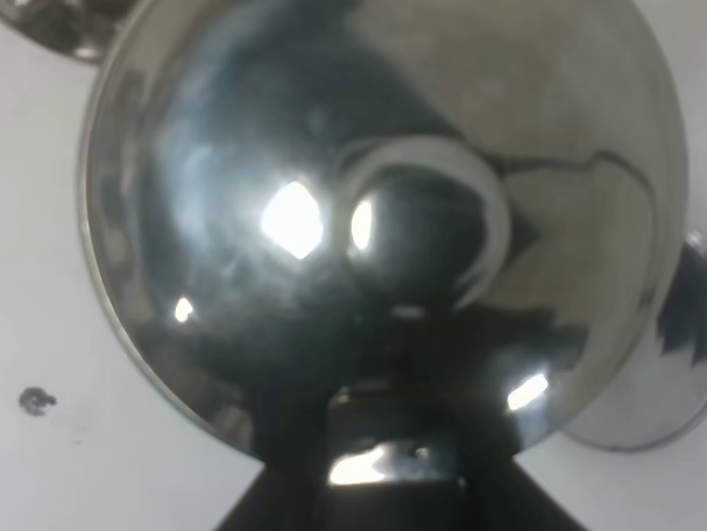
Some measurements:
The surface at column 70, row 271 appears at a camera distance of 232 mm.
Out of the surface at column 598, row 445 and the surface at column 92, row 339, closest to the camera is the surface at column 92, row 339.
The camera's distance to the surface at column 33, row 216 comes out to 229 mm.
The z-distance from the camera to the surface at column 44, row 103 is 230 mm.
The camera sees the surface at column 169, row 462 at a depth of 239 mm.
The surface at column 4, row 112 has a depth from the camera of 227 mm.
